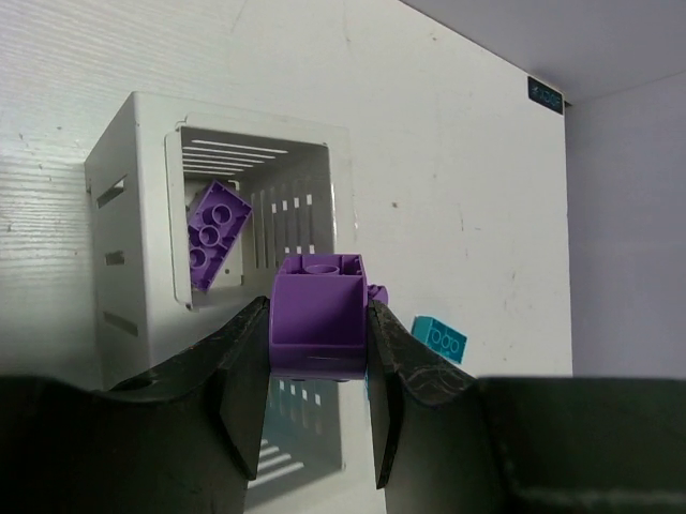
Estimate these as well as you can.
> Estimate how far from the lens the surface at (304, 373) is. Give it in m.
0.141 m
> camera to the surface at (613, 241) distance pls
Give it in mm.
666 mm
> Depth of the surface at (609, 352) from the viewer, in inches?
26.3 in
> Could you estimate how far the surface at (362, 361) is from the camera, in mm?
139 mm
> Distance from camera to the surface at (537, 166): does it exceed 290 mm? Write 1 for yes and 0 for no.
1
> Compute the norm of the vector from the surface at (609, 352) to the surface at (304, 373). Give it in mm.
702 mm
